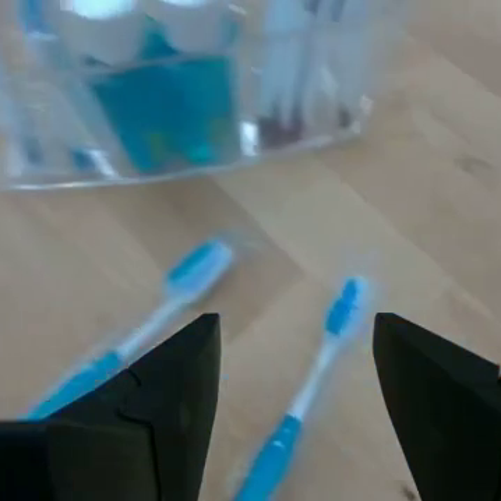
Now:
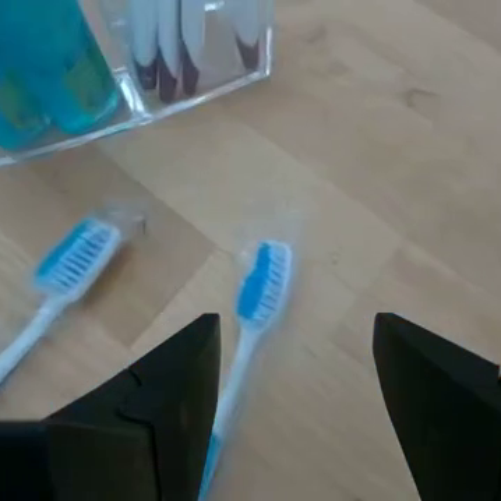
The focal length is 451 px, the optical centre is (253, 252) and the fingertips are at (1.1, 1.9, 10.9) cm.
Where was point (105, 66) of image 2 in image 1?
[231, 114]
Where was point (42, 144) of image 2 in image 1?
[168, 170]
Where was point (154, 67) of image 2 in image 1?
[271, 119]
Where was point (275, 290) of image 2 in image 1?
[355, 314]
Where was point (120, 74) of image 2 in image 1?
[244, 122]
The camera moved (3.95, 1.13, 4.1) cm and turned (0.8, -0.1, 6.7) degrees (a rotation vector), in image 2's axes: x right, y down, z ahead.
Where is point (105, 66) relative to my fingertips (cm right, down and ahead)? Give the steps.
Match in image 1: (231, 114)
Lens distortion: small
Corrected for the turn = (231, 114) rotated by (-0.8, 0.1, -6.7) degrees = (216, 124)
Shift in x = 216 - 105 = 111 px
Pixels from centre = 216 - 253 = -37 px
Depth = (focal length × move right - pixels from centre × move ahead) / shift = (451 × 3.95 - (-37) × 4.1) / 111 = (1781.45 - (-151.7)) / 111 = 1933.15 / 111 = 17.4 cm
Right of the camera = (x - centre x) × depth / focal length = (105 - 253) × 17.4 / 451 = -5.7 cm
Down from the camera = (y - centre y) × depth / focal length = (66 - 252) × 17.4 / 451 = -7.2 cm
Offset = (right, down, depth) - fingertips = (-5.7, -7.2, 17.4) - (1.1, 1.9, 10.9) = (-6.8, -9.1, 6.5) cm
Between the fingers? no
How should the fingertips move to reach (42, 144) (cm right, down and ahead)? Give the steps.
Match in image 1: (168, 170)
Lens distortion: small
Corrected for the turn = (168, 170) rotated by (-0.8, 0.1, -6.7) degrees = (160, 187)
Shift in x = 160 - 42 = 118 px
Pixels from centre = 160 - 253 = -93 px
Depth = (focal length × move right - pixels from centre × move ahead) / shift = (451 × 3.95 - (-93) × 4.1) / 118 = (1781.45 - (-381.3)) / 118 = 2162.75 / 118 = 18.3 cm
Right of the camera = (x - centre x) × depth / focal length = (42 - 253) × 18.3 / 451 = -8.6 cm
Down from the camera = (y - centre y) × depth / focal length = (144 - 252) × 18.3 / 451 = -4.4 cm
Offset = (right, down, depth) - fingertips = (-8.6, -4.4, 18.3) - (1.1, 1.9, 10.9) = (-9.7, -6.3, 7.4) cm
Between the fingers? no
